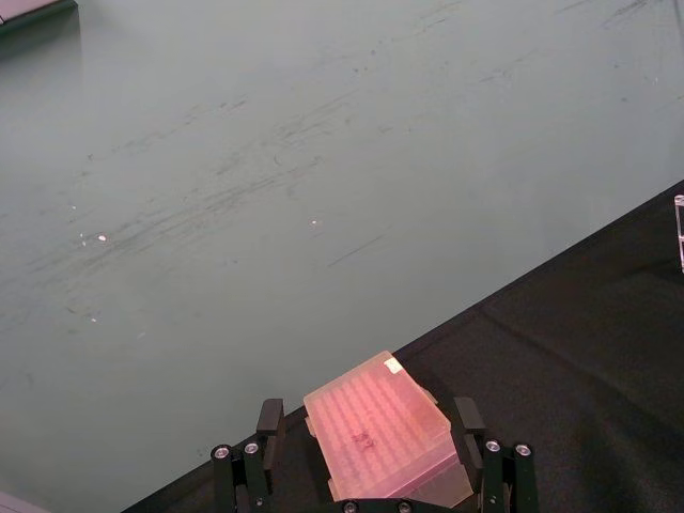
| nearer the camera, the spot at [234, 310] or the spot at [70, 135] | the spot at [70, 135] |
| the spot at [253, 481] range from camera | 13.5 cm |
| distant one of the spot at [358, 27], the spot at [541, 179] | the spot at [541, 179] |
